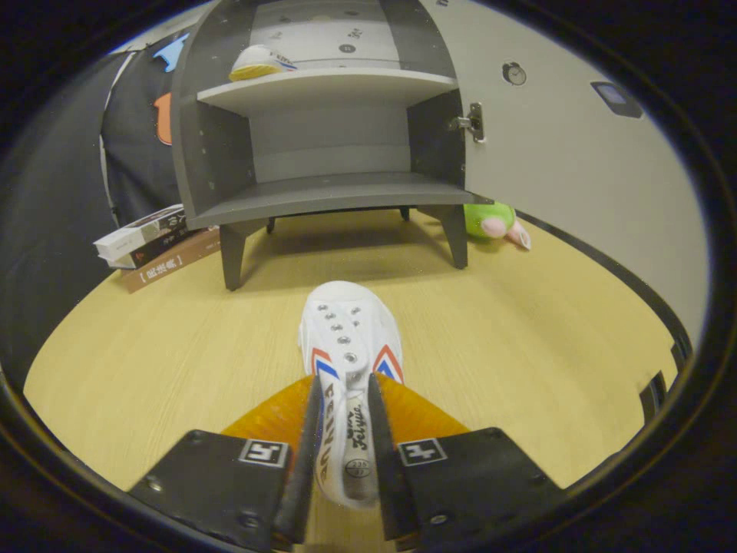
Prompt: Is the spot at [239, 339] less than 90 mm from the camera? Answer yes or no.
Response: No.

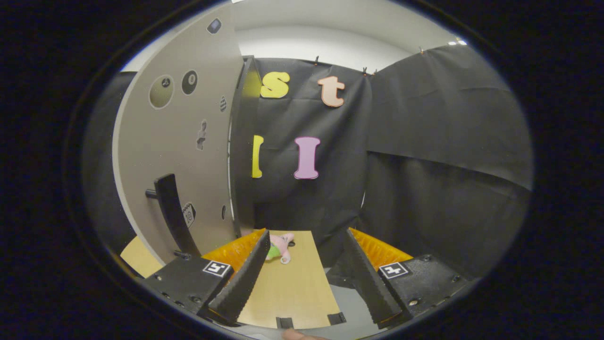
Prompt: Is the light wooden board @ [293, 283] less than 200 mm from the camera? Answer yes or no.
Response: No.

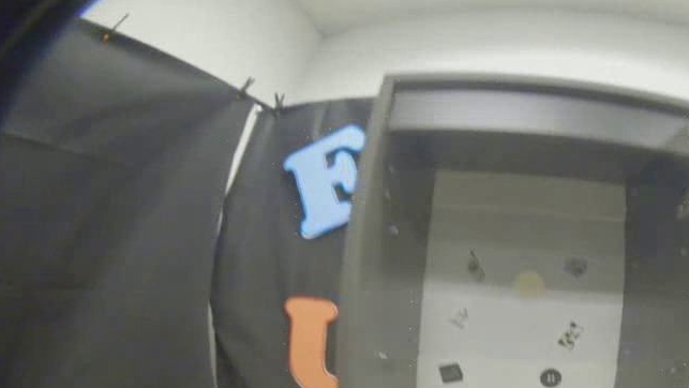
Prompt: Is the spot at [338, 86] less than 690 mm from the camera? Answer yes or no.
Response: No.

